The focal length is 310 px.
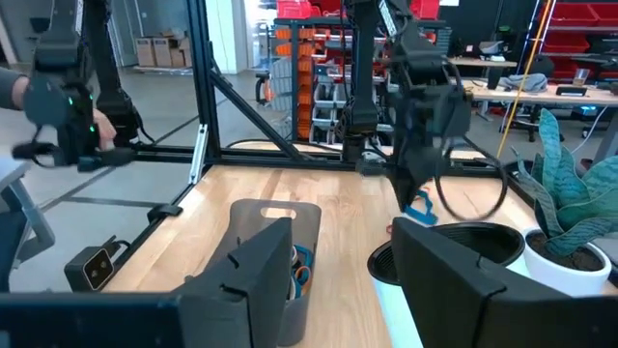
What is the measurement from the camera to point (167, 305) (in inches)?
1.35

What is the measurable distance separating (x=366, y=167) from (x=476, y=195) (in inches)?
12.21

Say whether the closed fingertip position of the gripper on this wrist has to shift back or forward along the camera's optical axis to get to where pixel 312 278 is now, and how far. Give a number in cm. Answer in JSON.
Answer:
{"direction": "forward", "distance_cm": 33.0}

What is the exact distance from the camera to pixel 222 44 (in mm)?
4808

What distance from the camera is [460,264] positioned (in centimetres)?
7.0

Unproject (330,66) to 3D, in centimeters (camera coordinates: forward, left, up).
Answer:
(243.4, -15.9, 85.4)

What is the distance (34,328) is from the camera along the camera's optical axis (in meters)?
0.035

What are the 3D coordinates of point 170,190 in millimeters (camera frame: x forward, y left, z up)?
(2345, 1059, -118)

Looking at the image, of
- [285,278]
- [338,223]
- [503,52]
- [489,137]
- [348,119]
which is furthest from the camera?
[503,52]

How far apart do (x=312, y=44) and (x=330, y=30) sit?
7.17 inches

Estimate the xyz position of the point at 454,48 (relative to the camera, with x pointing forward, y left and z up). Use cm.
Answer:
(434.3, -202.3, 177.7)

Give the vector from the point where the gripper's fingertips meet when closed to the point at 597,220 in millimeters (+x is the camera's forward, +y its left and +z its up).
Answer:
(230, -305, -32)

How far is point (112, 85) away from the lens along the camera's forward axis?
722 mm

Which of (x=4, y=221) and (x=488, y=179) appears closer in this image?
(x=488, y=179)

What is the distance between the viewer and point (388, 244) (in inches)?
10.84

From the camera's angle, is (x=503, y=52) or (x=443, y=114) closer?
(x=443, y=114)

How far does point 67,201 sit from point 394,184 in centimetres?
246.8

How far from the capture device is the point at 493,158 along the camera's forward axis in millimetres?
812

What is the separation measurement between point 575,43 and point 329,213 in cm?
500.5

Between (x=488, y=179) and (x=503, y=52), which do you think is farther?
(x=503, y=52)

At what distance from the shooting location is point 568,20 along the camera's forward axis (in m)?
3.881

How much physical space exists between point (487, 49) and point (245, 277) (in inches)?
183.00

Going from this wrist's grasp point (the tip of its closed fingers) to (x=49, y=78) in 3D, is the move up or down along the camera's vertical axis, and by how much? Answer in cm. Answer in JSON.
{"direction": "up", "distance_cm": 14.9}

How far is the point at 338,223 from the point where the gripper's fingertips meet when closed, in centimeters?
46.9

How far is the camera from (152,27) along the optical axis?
4854mm

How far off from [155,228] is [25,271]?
5.077 ft

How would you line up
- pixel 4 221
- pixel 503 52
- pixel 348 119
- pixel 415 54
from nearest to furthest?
1. pixel 415 54
2. pixel 348 119
3. pixel 4 221
4. pixel 503 52
